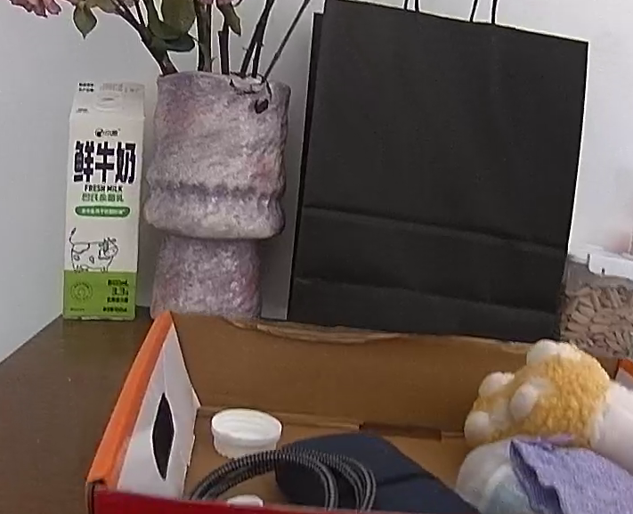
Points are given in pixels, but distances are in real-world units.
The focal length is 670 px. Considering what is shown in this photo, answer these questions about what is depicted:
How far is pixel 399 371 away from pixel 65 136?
1.539 feet

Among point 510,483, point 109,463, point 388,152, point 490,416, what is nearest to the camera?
point 109,463

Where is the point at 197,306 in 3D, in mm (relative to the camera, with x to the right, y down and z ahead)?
(-111, 46, 613)

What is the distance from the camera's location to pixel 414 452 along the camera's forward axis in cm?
40.9

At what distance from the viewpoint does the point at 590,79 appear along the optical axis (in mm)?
698

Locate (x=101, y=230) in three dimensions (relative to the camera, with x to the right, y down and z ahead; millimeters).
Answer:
(-202, -29, 613)

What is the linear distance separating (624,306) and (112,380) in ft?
1.614

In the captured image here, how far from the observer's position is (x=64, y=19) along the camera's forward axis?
2.208 ft

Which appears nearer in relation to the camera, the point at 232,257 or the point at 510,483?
the point at 510,483

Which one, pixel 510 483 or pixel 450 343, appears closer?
pixel 510 483

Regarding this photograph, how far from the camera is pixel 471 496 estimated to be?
30.5 centimetres

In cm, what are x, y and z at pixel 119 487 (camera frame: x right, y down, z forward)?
(-6.7, 7.8, 21.0)

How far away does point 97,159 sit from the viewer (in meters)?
0.601

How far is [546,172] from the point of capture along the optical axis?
595mm

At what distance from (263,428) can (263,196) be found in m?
0.275

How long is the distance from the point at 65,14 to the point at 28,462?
1.733 ft

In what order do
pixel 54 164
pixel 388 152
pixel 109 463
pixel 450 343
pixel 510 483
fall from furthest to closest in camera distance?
pixel 54 164
pixel 388 152
pixel 450 343
pixel 510 483
pixel 109 463

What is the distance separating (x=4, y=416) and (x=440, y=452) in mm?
286

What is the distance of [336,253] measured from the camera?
1.991 feet

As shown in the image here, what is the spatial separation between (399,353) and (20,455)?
0.807 ft

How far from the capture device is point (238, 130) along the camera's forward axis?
580mm

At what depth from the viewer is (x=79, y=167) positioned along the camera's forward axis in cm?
59.8

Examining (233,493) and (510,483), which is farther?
(233,493)
